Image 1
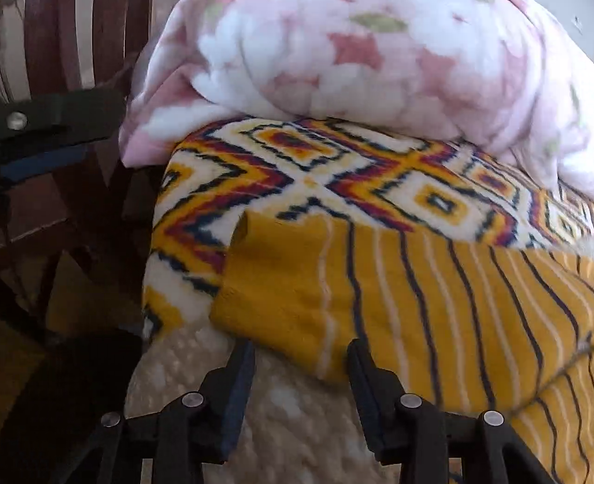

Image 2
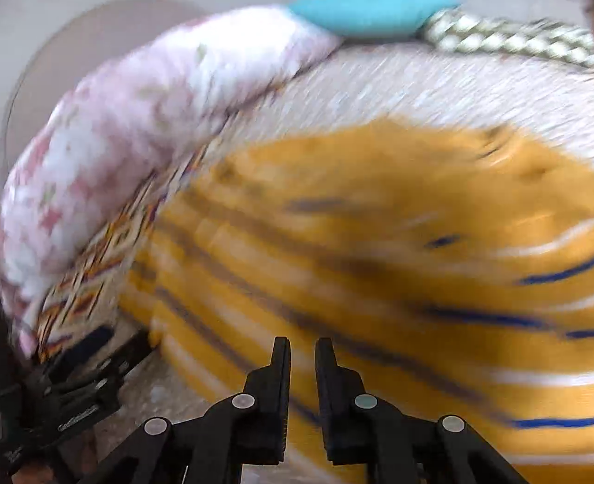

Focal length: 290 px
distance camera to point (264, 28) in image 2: 50.2 cm
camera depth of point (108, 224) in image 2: 43.5 cm
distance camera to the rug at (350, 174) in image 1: 24.5 cm
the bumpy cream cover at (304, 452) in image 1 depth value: 9.8 cm
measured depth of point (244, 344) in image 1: 10.4 cm
